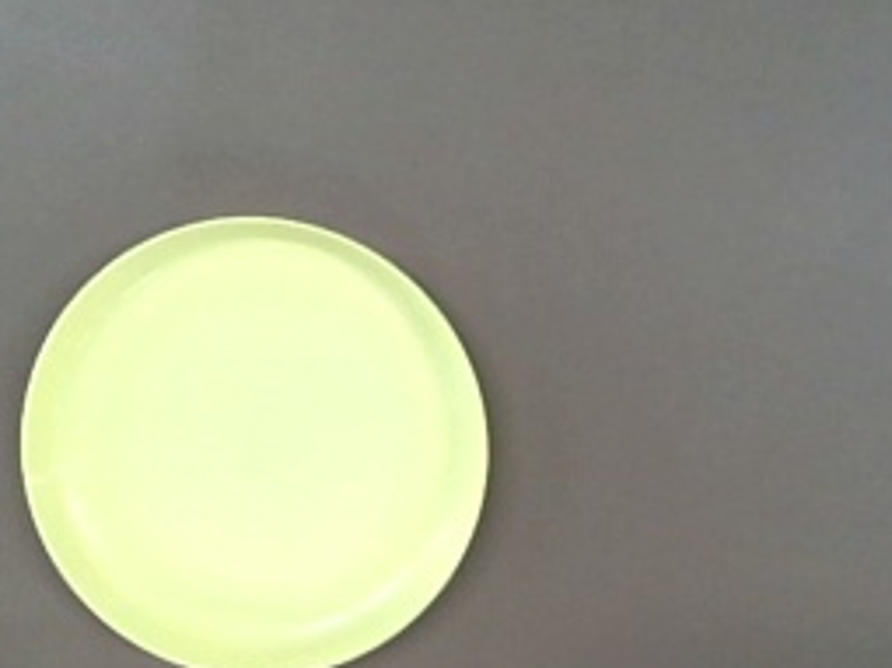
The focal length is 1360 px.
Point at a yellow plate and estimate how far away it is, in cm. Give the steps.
Location: (253, 445)
Endpoints: (90, 284), (419, 613)
Apparent size = √((419 − 90)² + (613 − 284)²) = 465 px
True size ≈ 18.6 cm
Depth = focal length × true size / apparent size = 1360 × 18.6 / 465 = 54.4 cm
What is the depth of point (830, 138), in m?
0.528
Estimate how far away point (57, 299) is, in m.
0.549
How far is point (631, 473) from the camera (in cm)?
55.4
